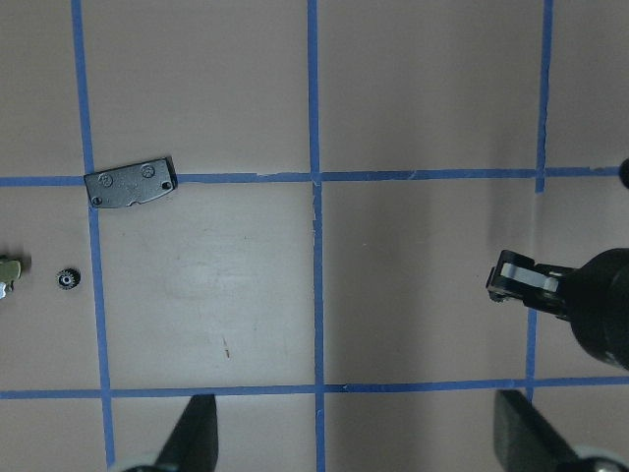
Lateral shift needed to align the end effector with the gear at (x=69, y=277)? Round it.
Left by 28 cm

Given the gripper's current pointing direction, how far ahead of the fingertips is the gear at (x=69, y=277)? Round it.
33 cm

